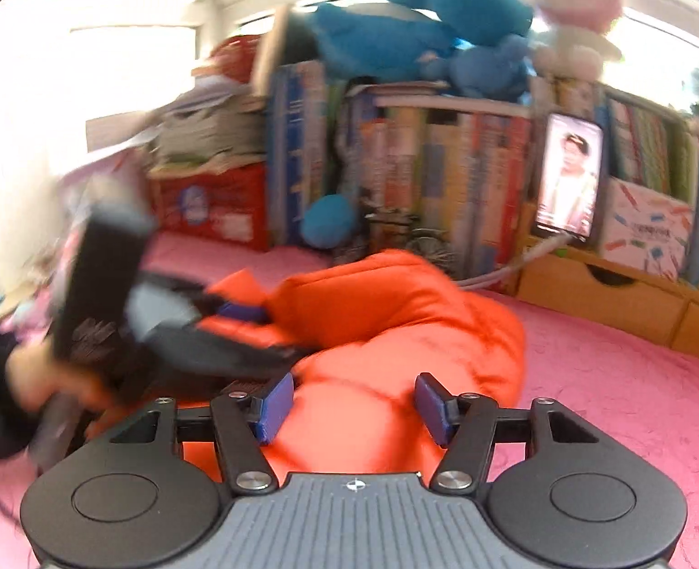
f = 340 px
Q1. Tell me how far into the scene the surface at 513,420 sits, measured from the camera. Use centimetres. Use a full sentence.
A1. By my estimate, the surface at 513,420 is 7.8 cm from the camera.

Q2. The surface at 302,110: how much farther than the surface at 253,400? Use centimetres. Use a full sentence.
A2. Seen from the camera, the surface at 302,110 lies further off than the surface at 253,400 by about 32.3 cm.

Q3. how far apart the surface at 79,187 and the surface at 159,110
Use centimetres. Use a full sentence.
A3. The direct distance between the surface at 79,187 and the surface at 159,110 works out to 21.7 cm.

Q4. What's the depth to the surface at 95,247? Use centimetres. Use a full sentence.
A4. The camera is separated from the surface at 95,247 by 9.4 cm.

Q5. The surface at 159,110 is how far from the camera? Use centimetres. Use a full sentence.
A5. From the viewpoint of this photo, the surface at 159,110 is 48.6 cm away.

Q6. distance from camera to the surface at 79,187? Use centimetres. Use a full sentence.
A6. Measured from the camera, the surface at 79,187 is 48.5 cm away.

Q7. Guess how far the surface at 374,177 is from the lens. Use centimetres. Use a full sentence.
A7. From the viewpoint of this photo, the surface at 374,177 is 42.8 cm away.

